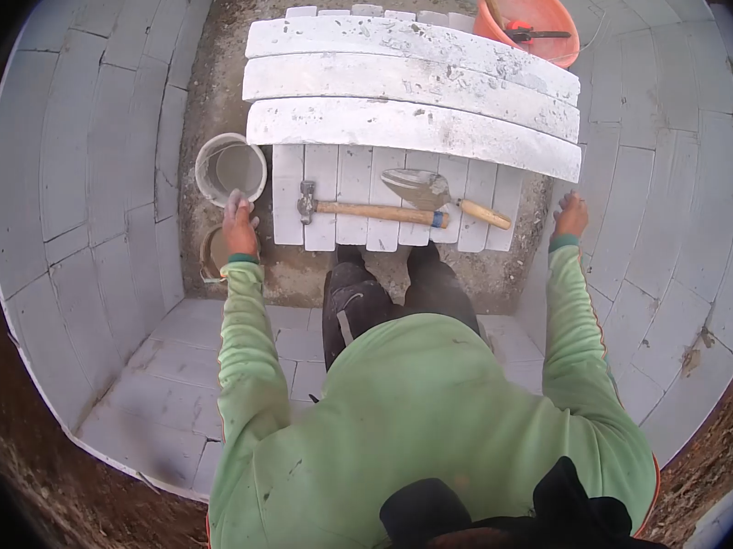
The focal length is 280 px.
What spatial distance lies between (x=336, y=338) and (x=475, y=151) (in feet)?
1.409

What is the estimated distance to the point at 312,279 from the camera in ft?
4.326

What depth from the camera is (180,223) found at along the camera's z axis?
1.133 m

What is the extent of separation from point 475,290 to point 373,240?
932mm

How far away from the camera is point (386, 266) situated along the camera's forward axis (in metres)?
1.300

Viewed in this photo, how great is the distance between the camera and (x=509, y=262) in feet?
4.348

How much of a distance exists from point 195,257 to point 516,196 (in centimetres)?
136.1

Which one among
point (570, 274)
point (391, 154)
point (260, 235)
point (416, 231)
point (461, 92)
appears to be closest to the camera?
point (461, 92)

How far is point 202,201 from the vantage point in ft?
3.711

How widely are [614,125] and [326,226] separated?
125.4cm

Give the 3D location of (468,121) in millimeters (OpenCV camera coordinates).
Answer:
(157, -241, 375)

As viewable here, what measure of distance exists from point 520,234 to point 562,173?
95.6 centimetres

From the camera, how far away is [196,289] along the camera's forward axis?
4.088ft

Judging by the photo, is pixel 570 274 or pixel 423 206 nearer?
pixel 570 274

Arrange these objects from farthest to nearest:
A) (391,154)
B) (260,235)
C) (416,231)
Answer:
(260,235) → (416,231) → (391,154)

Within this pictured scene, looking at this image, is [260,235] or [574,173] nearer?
[574,173]

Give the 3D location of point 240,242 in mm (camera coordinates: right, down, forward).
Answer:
(-210, -53, 436)

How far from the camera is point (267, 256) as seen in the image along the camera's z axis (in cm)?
126.8

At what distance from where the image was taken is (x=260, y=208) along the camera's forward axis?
119.3 centimetres

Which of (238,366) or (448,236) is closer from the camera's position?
(238,366)

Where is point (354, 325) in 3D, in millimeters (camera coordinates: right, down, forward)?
(-23, 99, 548)

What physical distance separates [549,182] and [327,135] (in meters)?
1.295

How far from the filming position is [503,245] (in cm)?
68.7
